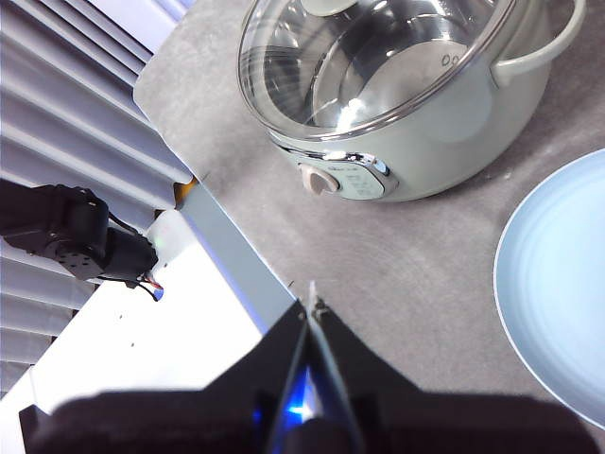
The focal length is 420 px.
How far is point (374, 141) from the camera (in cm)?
30.0
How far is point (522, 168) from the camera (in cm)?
36.0
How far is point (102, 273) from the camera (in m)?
0.476
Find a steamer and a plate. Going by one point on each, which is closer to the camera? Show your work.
Steamer: at (416, 105), depth ≈ 27.8 cm
Plate: at (558, 285), depth ≈ 31.2 cm
Compare the depths: 27.8 < 31.2
Answer: steamer
